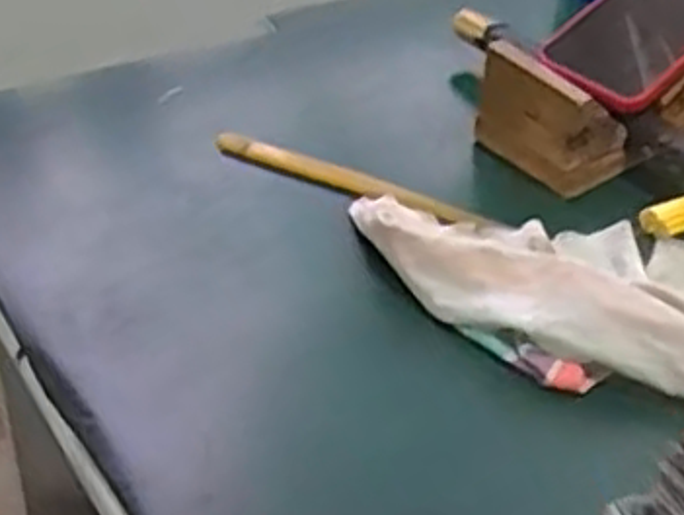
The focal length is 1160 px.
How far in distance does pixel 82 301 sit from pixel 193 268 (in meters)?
0.058

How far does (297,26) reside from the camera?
0.826 m

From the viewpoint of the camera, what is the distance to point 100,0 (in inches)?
63.39

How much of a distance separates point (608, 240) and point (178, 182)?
0.245 m

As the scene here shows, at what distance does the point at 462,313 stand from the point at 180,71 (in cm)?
29.4

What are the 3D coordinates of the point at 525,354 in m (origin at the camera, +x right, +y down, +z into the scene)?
(0.089, 0.047, 0.559)

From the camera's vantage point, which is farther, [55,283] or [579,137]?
[579,137]

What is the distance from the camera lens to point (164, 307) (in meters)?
0.586

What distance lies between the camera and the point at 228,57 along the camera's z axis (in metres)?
0.792

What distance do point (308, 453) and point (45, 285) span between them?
0.163 m

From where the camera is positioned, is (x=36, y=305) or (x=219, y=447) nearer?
(x=219, y=447)

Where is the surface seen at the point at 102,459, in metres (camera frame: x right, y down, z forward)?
(-0.102, 0.087, 0.511)

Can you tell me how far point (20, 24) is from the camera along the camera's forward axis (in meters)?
1.552

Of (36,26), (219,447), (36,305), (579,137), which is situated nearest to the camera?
(219,447)

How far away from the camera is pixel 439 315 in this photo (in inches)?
22.79

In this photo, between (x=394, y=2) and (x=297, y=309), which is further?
(x=394, y=2)

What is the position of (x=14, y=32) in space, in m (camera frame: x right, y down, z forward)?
(-0.421, -0.292, 1.554)

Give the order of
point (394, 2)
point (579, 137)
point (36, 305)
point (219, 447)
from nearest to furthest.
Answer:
point (219, 447) → point (36, 305) → point (579, 137) → point (394, 2)

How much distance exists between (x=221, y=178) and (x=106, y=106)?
101 millimetres

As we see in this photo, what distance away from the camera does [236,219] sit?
0.647 metres

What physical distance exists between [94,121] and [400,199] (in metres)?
0.198

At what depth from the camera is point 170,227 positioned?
631mm

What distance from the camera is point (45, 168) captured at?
0.669 meters
